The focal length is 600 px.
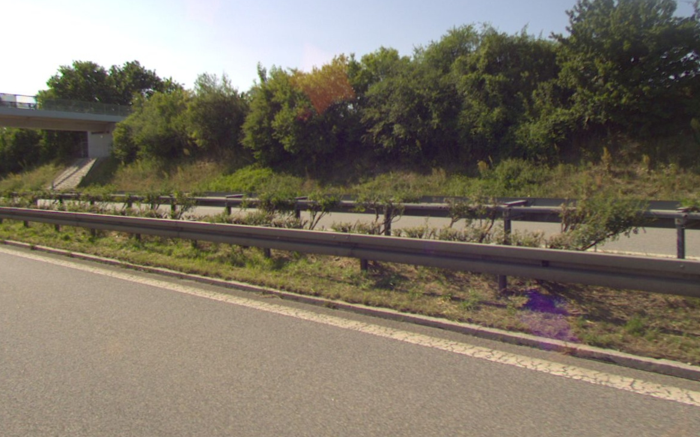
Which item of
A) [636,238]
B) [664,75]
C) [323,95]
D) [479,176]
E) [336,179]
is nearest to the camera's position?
[636,238]

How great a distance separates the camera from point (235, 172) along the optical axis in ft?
128

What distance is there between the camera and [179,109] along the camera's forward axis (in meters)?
51.1

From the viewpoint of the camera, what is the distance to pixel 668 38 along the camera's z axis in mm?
21558

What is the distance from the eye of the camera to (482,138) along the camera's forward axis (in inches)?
1049

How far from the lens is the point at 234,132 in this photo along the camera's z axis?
4102 centimetres

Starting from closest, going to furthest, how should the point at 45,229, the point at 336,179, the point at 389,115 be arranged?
the point at 45,229, the point at 389,115, the point at 336,179

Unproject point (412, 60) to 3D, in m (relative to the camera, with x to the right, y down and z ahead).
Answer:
(3.27, -8.03, 30.79)

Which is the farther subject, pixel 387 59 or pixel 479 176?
pixel 387 59

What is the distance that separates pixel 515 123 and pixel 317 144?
11303 mm

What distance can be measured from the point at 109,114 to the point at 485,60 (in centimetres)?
5639

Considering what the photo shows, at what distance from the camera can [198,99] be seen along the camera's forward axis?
4209 centimetres

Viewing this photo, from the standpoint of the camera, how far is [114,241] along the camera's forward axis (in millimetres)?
12436

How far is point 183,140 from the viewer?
4668 cm

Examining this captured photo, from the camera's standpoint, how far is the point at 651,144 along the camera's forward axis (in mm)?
22398

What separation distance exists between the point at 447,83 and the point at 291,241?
22387 mm

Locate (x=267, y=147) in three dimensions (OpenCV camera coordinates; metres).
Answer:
(-5.11, -4.28, 37.16)

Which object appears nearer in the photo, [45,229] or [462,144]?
[45,229]

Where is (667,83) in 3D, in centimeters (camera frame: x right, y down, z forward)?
(1172, -483, 2160)

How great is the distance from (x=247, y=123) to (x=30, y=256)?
26.5 metres

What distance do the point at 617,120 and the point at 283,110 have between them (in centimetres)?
2128

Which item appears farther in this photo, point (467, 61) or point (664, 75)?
point (467, 61)

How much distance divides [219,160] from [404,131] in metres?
16.9
